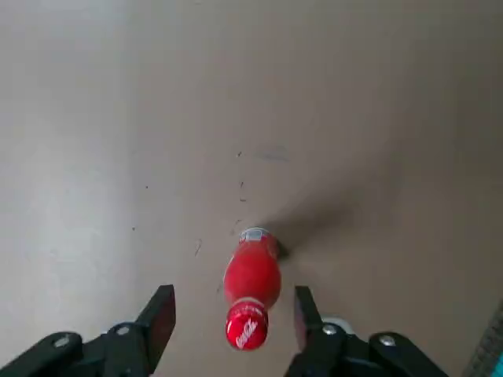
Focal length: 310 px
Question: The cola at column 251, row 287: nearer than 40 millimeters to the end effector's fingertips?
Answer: no

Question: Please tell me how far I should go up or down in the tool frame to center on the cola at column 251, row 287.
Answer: down by 26 millimeters

